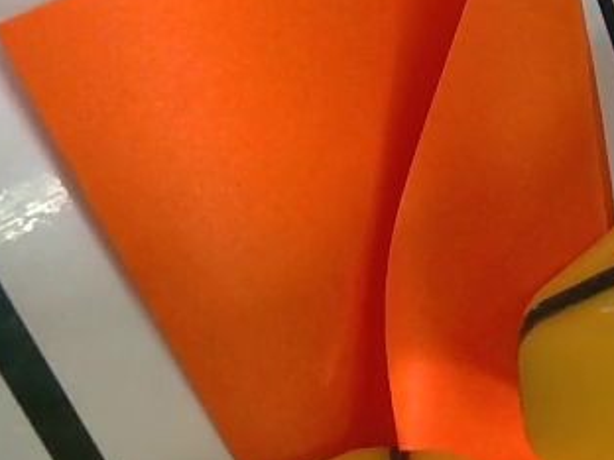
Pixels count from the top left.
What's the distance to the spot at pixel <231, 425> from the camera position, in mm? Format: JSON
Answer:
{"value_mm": 87}
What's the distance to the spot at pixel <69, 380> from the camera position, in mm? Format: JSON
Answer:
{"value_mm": 79}
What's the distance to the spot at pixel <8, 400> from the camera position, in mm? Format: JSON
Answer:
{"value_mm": 76}
